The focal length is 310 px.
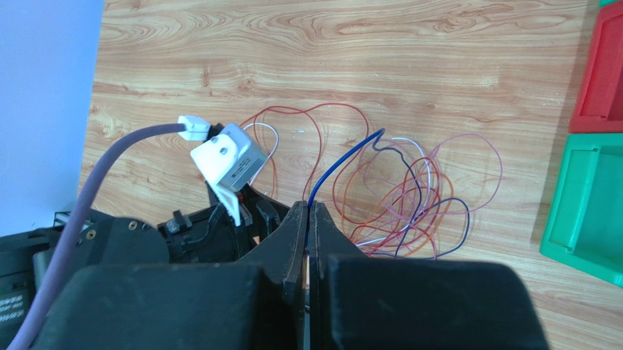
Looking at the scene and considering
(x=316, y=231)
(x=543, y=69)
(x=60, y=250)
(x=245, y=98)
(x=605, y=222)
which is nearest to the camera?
(x=316, y=231)

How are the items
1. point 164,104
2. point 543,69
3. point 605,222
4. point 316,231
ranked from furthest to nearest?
point 164,104
point 543,69
point 605,222
point 316,231

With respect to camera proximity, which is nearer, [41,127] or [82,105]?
[41,127]

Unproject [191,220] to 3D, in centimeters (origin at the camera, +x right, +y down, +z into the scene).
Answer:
(-10.1, 4.1, 27.3)

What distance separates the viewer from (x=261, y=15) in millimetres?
492

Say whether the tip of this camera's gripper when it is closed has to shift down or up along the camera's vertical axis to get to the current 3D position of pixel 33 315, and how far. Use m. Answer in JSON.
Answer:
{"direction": "down", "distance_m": 0.055}

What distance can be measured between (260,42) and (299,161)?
0.202 meters

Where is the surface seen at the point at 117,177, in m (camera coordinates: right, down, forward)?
(-0.382, 0.007, 0.625)

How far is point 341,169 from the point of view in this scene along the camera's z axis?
1.394 ft

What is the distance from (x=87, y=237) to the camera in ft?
0.582

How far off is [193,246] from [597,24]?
0.421 metres

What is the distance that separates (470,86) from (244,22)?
355 mm

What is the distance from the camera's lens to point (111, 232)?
18.3cm

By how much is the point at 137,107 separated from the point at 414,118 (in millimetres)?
519

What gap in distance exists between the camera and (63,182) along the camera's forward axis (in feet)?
2.317

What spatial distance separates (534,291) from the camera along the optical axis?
1.079ft

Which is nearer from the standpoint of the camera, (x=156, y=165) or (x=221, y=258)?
(x=221, y=258)

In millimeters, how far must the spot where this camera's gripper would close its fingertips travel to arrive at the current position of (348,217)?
278

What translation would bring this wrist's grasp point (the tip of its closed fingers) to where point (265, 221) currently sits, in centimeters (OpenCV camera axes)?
(-3.4, 2.3, 11.5)

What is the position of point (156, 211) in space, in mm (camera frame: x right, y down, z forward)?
(-277, 69, 574)

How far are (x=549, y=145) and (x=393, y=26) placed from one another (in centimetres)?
22.9

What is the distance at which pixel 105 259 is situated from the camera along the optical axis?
0.179 meters

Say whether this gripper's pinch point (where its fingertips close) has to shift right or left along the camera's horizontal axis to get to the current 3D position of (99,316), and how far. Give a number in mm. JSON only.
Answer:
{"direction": "left", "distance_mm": 20}

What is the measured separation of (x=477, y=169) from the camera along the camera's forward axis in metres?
0.356

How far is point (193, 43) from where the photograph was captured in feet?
1.808

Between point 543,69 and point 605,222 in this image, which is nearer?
point 605,222

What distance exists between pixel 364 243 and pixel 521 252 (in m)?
0.173
